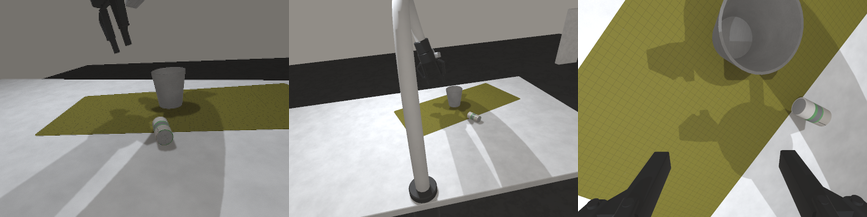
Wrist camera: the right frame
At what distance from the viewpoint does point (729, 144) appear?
0.306 metres

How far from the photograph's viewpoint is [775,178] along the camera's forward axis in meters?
0.352

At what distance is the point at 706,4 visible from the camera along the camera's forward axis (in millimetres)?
242

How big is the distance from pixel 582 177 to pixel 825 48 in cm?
43.4

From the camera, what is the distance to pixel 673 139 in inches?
10.98

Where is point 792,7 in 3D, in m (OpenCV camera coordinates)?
(0.072, -0.104, 0.182)

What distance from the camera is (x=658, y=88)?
254mm

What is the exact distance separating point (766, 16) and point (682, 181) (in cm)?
27.9

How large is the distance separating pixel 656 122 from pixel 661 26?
13.3cm

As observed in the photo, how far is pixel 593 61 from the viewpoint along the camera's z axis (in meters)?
0.227

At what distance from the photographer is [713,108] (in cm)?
28.2

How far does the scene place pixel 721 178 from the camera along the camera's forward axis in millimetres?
320

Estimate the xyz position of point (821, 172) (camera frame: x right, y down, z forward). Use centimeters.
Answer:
(21.3, 13.9, 38.1)

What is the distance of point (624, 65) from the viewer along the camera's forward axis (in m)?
0.237

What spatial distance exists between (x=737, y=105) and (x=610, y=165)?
0.211 m

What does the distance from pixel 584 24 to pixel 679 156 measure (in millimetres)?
216

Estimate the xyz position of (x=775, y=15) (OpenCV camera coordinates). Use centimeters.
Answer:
(6.2, -10.8, 20.7)
